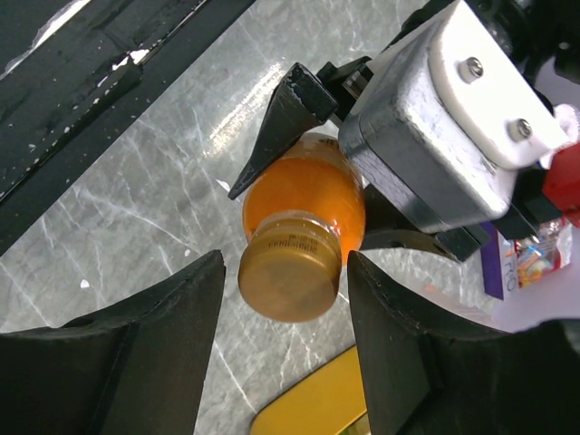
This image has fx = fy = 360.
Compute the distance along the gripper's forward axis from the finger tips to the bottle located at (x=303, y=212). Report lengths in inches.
0.6 in
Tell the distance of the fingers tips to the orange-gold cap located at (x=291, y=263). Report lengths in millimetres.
20 mm
